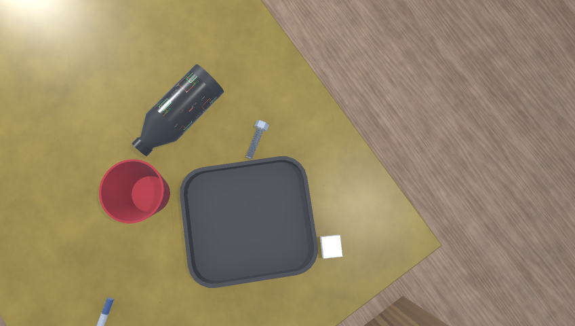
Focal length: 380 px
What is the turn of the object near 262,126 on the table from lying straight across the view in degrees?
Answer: 69°
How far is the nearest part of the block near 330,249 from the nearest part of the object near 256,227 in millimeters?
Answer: 7 millimeters
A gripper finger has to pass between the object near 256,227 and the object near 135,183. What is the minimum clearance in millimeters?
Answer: 18 millimeters
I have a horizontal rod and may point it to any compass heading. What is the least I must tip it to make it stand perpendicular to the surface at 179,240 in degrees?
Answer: 90°
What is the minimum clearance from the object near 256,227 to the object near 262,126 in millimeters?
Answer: 4 millimeters
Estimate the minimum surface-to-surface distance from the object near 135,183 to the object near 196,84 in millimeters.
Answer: 20 millimeters
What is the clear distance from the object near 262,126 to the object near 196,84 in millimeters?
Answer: 69 millimeters
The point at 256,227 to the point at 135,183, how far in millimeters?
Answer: 207 millimeters
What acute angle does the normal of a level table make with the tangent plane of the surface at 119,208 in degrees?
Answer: 10°
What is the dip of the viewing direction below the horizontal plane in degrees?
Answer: 82°
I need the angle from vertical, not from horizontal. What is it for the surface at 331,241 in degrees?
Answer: 90°
